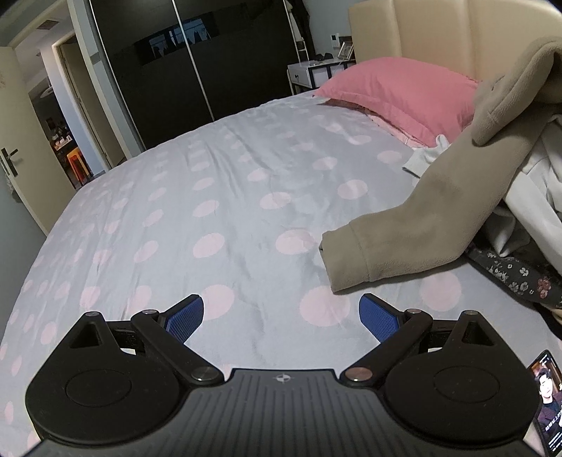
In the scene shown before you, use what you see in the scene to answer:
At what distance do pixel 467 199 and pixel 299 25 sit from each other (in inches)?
93.51

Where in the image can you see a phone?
(546, 397)

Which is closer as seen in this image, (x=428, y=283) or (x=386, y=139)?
(x=428, y=283)

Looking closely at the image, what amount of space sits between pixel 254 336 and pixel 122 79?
242.0 centimetres

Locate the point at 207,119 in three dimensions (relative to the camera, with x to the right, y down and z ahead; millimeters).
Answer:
(-680, -1032, 2146)

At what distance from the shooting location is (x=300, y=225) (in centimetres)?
50.0

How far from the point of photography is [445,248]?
0.33 m

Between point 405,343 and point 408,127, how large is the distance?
2.520 feet

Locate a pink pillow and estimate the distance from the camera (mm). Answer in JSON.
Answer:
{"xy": [397, 91], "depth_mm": 702}

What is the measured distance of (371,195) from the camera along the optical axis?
52.1cm

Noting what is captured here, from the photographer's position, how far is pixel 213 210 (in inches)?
24.30

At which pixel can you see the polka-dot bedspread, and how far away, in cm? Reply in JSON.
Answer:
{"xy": [197, 196], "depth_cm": 69.2}

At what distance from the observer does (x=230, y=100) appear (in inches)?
82.54

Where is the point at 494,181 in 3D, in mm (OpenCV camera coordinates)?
(297, -71, 267)

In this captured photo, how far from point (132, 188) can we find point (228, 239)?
0.64m

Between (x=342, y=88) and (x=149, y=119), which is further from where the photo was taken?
(x=149, y=119)

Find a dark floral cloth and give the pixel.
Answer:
[516,274]

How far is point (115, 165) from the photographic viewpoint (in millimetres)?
3214

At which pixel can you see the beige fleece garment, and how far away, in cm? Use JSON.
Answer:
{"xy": [432, 214], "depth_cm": 37.0}

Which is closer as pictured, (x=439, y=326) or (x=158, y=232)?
(x=439, y=326)

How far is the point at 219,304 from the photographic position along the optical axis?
39.8 centimetres

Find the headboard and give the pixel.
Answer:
[438,31]

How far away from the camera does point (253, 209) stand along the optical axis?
0.58 metres
